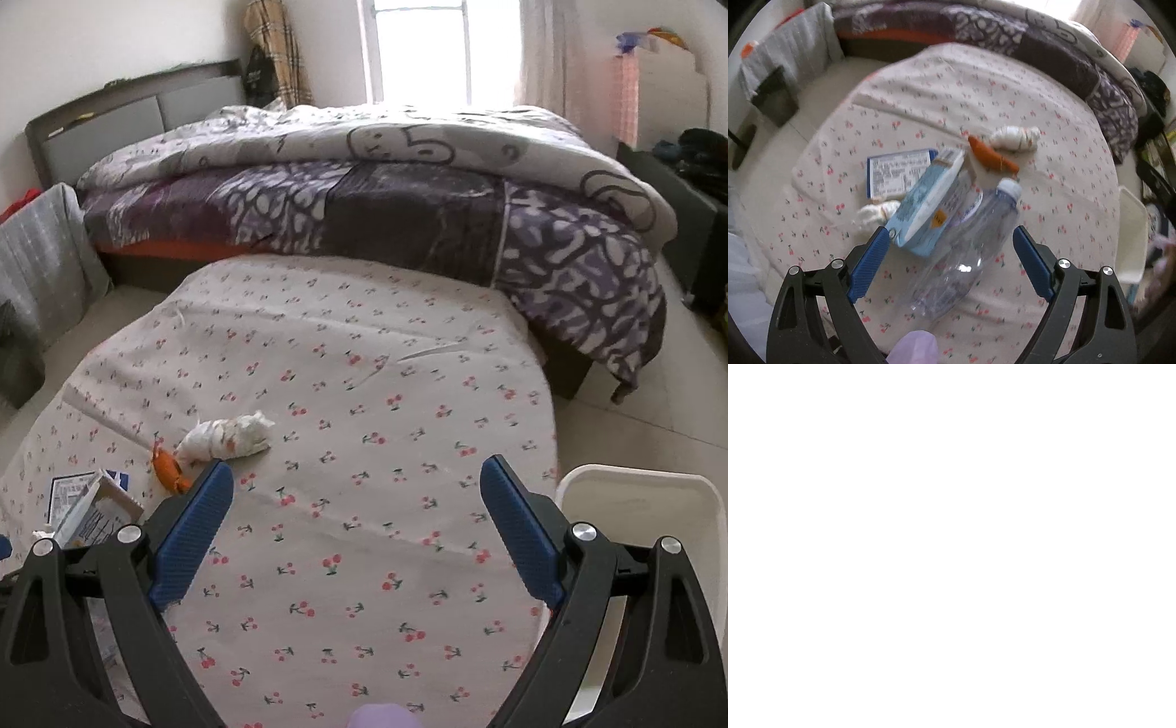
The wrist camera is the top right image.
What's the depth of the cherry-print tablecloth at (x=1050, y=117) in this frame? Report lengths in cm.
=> 28.9cm.
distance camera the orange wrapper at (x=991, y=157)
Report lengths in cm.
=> Close to 22.8cm.
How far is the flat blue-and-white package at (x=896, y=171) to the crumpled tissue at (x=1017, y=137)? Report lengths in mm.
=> That's roughly 171mm.
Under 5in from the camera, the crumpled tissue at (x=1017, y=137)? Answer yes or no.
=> no
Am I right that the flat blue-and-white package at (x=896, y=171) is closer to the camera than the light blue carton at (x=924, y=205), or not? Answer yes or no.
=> no
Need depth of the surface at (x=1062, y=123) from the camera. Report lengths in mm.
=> Roughly 288mm.
